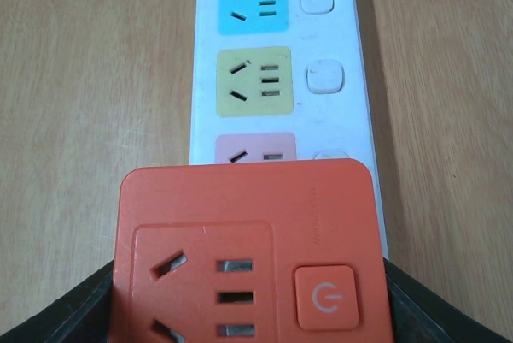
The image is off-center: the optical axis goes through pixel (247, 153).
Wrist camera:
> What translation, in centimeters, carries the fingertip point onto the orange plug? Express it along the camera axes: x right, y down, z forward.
(0.0, -1.1, -2.4)
